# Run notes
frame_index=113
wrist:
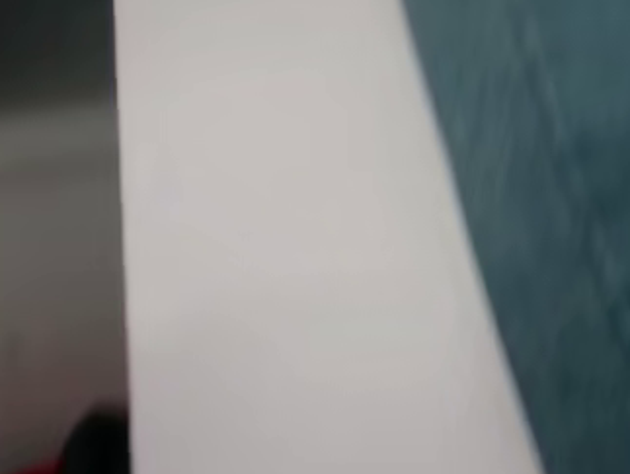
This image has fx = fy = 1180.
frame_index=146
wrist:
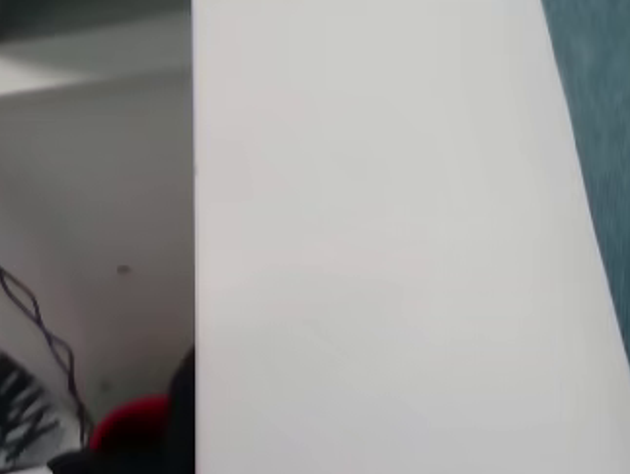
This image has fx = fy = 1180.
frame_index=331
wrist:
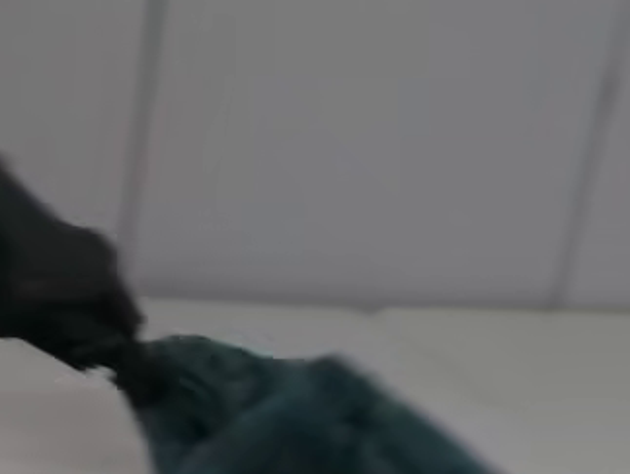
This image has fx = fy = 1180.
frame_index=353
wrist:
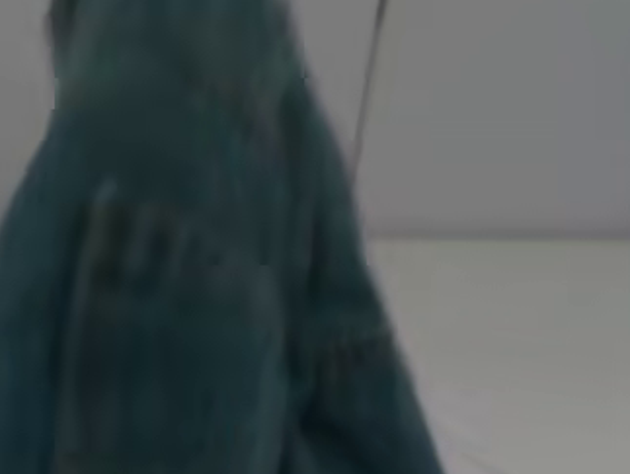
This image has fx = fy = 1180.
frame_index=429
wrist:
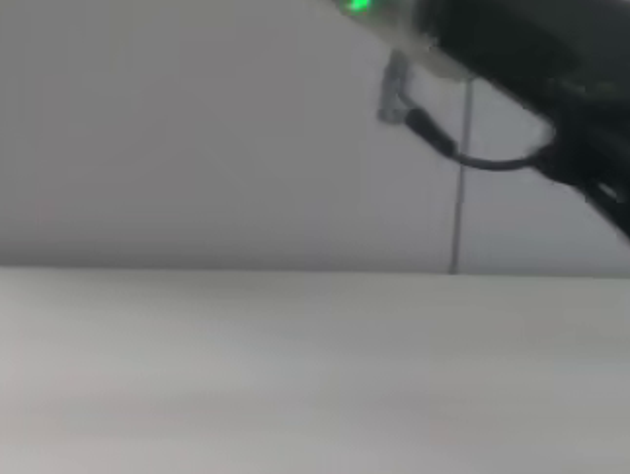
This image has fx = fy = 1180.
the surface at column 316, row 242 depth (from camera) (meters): 0.88
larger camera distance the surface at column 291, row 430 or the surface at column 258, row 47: surface at column 258, row 47
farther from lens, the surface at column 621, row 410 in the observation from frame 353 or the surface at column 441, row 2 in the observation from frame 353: surface at column 441, row 2 in the observation from frame 353
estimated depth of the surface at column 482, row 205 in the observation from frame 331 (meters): 0.93
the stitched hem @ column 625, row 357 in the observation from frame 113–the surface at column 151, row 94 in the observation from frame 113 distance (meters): 0.18
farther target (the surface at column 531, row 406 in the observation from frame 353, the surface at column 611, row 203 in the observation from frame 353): surface at column 611, row 203 in the observation from frame 353
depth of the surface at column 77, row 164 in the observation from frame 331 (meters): 0.81
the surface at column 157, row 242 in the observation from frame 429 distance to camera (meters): 0.87
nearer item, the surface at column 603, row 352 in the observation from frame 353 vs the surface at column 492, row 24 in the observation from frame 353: surface at column 603, row 352 in the observation from frame 353
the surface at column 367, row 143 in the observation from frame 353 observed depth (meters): 0.86
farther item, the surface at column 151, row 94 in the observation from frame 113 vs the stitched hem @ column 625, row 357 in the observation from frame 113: surface at column 151, row 94 in the observation from frame 113
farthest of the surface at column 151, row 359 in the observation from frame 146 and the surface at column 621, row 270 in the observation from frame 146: surface at column 151, row 359 in the observation from frame 146
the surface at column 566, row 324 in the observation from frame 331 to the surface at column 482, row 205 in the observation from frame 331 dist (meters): 0.14
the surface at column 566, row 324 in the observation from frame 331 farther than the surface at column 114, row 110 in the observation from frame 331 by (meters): 0.18
